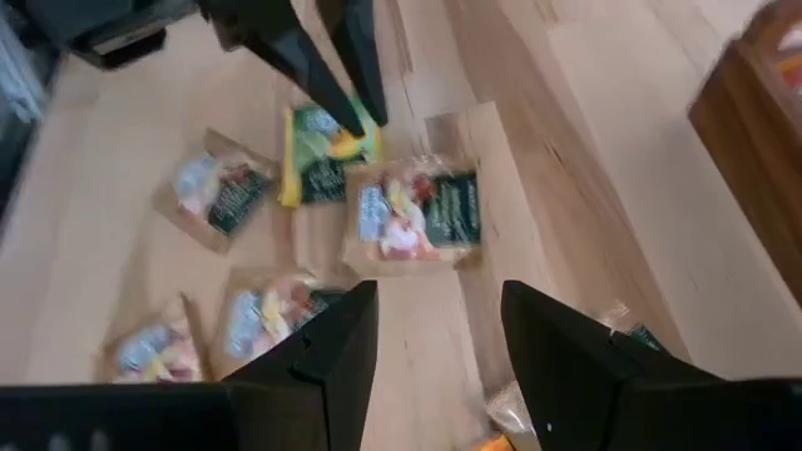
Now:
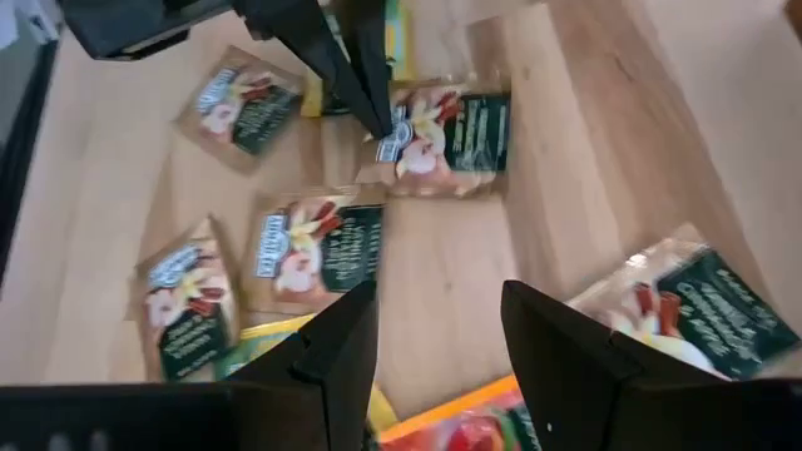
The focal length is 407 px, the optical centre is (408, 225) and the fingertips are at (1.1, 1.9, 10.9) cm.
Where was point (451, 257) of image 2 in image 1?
[413, 335]
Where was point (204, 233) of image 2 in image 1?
[176, 312]
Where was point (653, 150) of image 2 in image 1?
[589, 234]
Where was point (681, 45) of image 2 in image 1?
[608, 142]
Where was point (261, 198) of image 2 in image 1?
[235, 277]
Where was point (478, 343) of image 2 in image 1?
[436, 419]
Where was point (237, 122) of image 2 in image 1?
[213, 202]
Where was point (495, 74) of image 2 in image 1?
[461, 159]
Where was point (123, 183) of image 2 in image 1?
[96, 260]
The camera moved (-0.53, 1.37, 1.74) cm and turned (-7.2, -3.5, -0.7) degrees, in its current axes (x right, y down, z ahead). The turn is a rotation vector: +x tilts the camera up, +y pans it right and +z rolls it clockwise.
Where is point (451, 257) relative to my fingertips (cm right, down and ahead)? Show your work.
In image 1: (413, 335)
Lens distortion: small
Corrected for the turn = (413, 335) rotated by (7.2, 3.5, 0.7) degrees = (436, 282)
Shift in y = 282 - 257 = 25 px
Pixels from centre = 282 - 225 = 57 px
Depth = (focal length * move down - pixels from centre * move ahead) / shift = (407 * 1.37 - 57 * 1.74) / 25 = (557.59 - 99.18) / 25 = 458.41 / 25 = 18.3 cm
Right of the camera = (x - centre x) * depth / focal length = (451 - 408) * 18.3 / 407 = 1.9 cm
Down from the camera = (y - centre y) * depth / focal length = (257 - 225) * 18.3 / 407 = 1.4 cm
From the fingertips = (right, down, depth) - fingertips = (1.9, 1.4, 18.3) - (1.1, 1.9, 10.9) = (0.8, -0.5, 7.4) cm
Between the fingers? no
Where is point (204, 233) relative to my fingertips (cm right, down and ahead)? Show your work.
In image 1: (176, 312)
Lens distortion: small
Corrected for the turn = (176, 312) rotated by (7.2, 3.5, 0.7) degrees = (211, 255)
Shift in y = 255 - 233 = 22 px
Pixels from centre = 255 - 225 = 30 px
Depth = (focal length * move down - pixels from centre * move ahead) / shift = (407 * 1.37 - 30 * 1.74) / 22 = (557.59 - 52.2) / 22 = 505.39 / 22 = 23.0 cm
Right of the camera = (x - centre x) * depth / focal length = (204 - 408) * 23.0 / 407 = -11.5 cm
Down from the camera = (y - centre y) * depth / focal length = (233 - 225) * 23.0 / 407 = 0.5 cm
From the fingertips = (right, down, depth) - fingertips = (-11.5, 0.5, 23.0) - (1.1, 1.9, 10.9) = (-12.6, -1.4, 12.1) cm
Between the fingers? no
